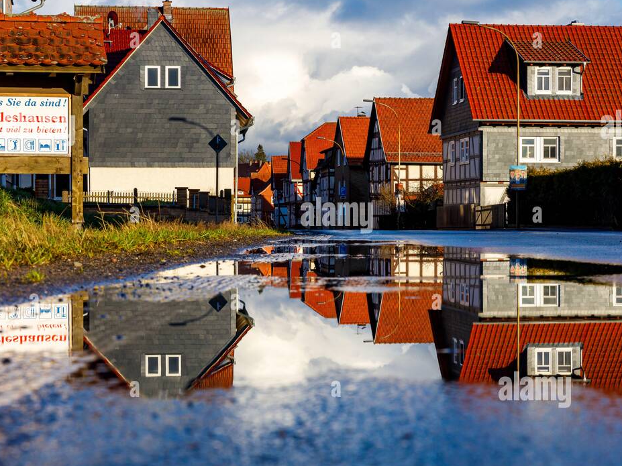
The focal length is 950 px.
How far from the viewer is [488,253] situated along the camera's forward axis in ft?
51.4

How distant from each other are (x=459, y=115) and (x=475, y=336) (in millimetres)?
44381

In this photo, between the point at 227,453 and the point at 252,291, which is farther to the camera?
the point at 252,291

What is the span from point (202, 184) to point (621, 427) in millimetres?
41284

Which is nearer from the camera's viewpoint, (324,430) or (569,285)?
(324,430)

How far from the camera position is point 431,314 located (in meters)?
6.50

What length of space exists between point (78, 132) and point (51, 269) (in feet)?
25.7

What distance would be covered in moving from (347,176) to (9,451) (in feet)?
247

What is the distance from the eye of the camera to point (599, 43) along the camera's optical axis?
47888 mm

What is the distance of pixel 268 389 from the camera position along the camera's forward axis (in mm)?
3843

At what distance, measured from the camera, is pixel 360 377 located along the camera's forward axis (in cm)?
419

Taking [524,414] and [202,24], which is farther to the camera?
[202,24]

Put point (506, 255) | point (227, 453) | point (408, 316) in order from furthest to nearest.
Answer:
point (506, 255)
point (408, 316)
point (227, 453)

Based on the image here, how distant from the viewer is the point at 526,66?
45.5m

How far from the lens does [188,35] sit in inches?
1934

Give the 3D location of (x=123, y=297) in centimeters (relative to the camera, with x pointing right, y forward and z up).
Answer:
(-145, 740, -50)

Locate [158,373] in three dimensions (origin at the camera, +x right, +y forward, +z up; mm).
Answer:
(-670, 4164, -615)

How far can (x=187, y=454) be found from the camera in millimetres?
2836

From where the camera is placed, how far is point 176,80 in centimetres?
4354

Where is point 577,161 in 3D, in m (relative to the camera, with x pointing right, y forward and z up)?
(12.89, 45.60, 3.48)

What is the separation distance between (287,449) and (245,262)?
1027 cm

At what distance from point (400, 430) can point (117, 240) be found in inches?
424

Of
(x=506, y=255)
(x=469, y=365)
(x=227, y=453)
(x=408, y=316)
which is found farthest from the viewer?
(x=506, y=255)
